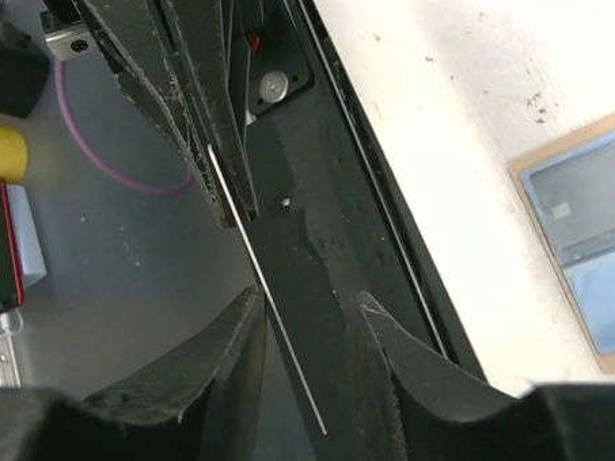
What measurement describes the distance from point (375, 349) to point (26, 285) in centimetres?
63.4

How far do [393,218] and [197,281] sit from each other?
20.8 centimetres

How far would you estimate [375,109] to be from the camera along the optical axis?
17.46 inches

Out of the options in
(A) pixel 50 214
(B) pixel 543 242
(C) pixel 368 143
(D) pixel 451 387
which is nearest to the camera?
(D) pixel 451 387

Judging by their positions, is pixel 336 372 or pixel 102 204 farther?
pixel 102 204

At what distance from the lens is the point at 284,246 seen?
0.48 metres

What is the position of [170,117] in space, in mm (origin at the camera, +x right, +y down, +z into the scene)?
(-40, -33, 157)

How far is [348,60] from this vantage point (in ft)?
1.50

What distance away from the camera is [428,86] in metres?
0.42

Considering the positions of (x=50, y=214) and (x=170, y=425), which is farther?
(x=50, y=214)

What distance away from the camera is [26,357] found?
0.65m

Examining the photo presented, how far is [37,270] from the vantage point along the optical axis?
2.057ft

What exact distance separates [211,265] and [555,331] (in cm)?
30.7

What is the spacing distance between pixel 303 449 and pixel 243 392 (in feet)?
1.25

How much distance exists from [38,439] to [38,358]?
2.255ft

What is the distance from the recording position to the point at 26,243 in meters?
0.63

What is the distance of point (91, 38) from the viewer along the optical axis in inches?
7.63

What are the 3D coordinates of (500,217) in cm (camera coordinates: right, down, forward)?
(14.1, -0.9, 38.9)

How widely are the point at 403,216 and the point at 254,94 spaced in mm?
184

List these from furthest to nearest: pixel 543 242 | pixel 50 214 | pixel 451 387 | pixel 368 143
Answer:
1. pixel 50 214
2. pixel 368 143
3. pixel 543 242
4. pixel 451 387

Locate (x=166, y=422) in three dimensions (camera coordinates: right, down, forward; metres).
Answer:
(-0.014, 0.019, 0.053)

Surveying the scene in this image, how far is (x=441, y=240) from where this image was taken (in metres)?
0.41

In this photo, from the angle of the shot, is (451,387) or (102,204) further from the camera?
(102,204)
